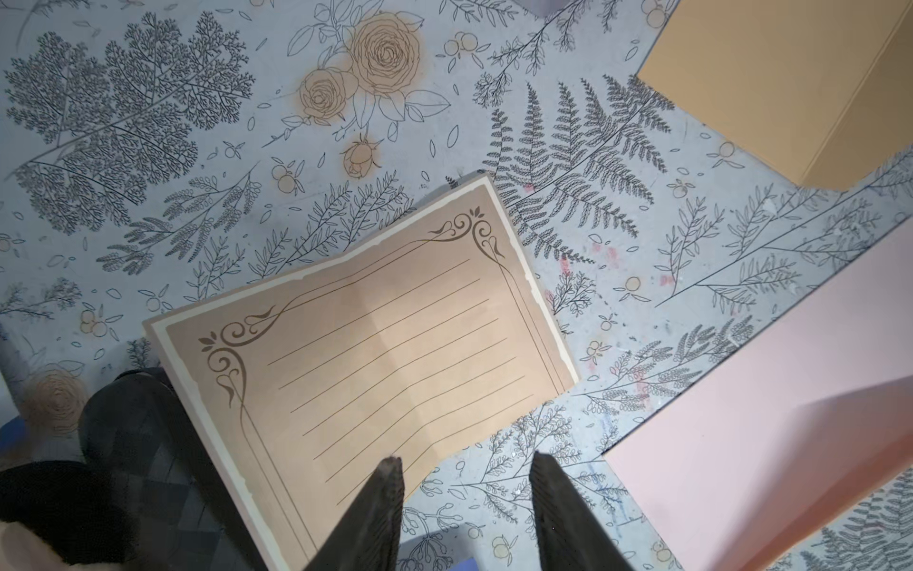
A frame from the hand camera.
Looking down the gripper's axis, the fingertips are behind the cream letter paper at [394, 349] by 3.7 in.
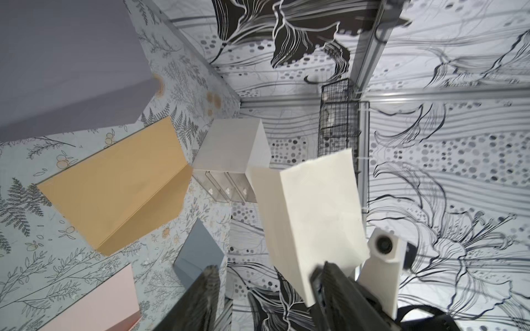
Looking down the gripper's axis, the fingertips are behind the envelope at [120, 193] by 7.3 in.
